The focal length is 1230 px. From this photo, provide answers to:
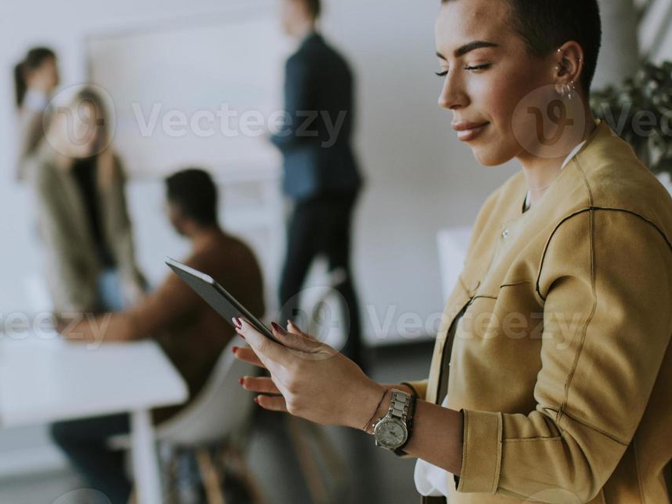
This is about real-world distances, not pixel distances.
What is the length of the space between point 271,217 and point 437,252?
886 millimetres

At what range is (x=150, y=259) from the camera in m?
6.13

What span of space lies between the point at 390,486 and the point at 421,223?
2.24m

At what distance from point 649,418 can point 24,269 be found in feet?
17.0

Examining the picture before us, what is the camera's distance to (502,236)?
150 centimetres

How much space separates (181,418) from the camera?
12.3ft

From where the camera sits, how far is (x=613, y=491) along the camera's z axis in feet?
4.53

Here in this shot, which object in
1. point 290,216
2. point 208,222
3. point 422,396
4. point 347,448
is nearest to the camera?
point 422,396

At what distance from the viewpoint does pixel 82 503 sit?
4.23m

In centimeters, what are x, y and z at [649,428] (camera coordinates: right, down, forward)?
(34, 19, 134)

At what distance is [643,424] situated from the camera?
1.34 metres

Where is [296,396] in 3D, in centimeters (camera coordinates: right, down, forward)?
(-4, 15, 128)

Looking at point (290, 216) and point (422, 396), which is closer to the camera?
point (422, 396)

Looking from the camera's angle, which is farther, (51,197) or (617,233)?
(51,197)

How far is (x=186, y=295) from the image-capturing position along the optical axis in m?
3.84

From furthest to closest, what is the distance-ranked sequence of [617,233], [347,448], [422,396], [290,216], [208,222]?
[290,216] > [347,448] > [208,222] > [422,396] > [617,233]

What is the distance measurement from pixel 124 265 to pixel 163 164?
4.67 feet

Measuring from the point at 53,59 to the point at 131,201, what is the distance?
111 centimetres

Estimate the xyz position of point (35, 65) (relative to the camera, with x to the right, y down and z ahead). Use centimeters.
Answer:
(-124, -77, 508)

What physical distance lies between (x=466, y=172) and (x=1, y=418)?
367 cm

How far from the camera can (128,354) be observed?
372cm

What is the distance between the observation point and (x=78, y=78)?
5912mm

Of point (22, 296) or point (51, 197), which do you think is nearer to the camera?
point (51, 197)
